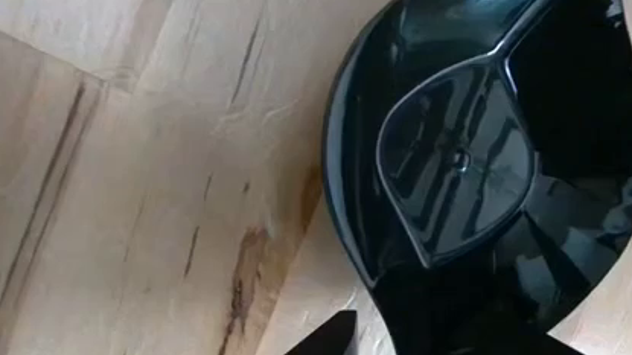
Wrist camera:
Right now, the glossy black dish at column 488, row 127 is 4.7 centimetres from the gripper tips.
